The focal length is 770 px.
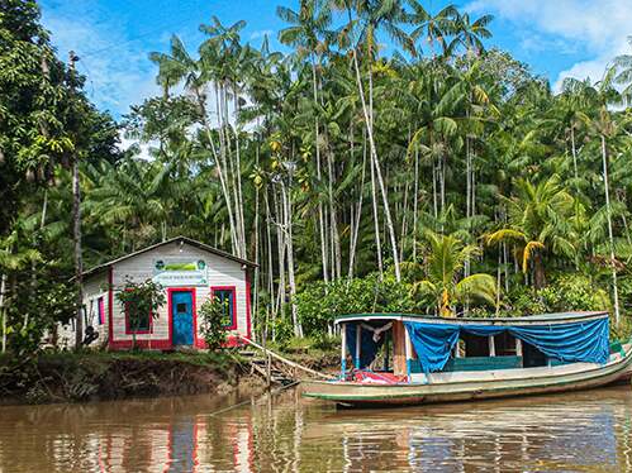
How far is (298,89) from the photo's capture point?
96.7 feet

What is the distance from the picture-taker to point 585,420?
44.7 feet

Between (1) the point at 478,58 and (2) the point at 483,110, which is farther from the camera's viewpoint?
(1) the point at 478,58

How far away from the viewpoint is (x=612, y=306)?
27.6 metres

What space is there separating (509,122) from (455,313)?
427 inches

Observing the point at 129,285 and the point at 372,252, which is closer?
the point at 129,285

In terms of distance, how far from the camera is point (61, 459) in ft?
35.6

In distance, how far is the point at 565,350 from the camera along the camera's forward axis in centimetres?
1822

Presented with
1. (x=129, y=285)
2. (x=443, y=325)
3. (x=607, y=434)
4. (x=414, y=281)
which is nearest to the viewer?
(x=607, y=434)

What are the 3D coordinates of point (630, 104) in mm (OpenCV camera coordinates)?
(12341, -5200, 30054)

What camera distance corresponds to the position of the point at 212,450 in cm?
1130

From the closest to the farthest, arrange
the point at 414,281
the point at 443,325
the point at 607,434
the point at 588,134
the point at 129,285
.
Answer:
the point at 607,434 < the point at 443,325 < the point at 129,285 < the point at 414,281 < the point at 588,134

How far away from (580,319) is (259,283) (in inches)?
630

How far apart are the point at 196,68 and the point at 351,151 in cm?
650

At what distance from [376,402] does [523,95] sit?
25915mm

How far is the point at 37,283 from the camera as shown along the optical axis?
18524mm

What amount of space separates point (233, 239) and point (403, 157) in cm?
718

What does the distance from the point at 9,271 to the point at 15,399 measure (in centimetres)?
441

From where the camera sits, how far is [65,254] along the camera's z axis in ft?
87.0

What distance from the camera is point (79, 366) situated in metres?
18.0

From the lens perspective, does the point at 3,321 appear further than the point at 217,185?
No

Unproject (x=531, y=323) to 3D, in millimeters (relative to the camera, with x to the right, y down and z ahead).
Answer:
(4971, 2003, 17675)

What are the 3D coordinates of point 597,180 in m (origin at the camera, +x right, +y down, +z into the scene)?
(11.04, -2.21, 30.03)
